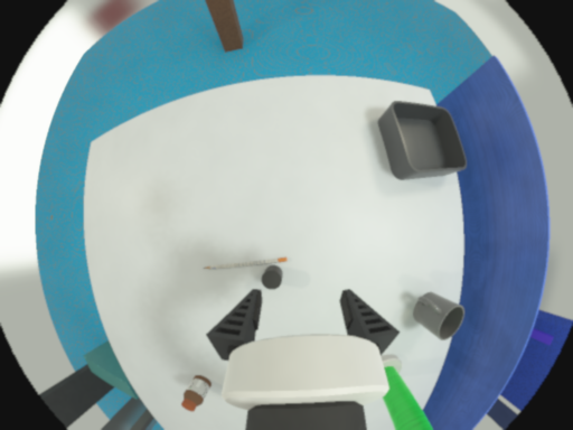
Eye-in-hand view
the bin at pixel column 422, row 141 L/R of the fingertips ... right
the cylinder/the pencil closer to jaws ... cylinder
L/R of the mug w.r.t. gripper ... right
the bottle lateral position vs fingertips (millimetres; count right as positive) ... -195
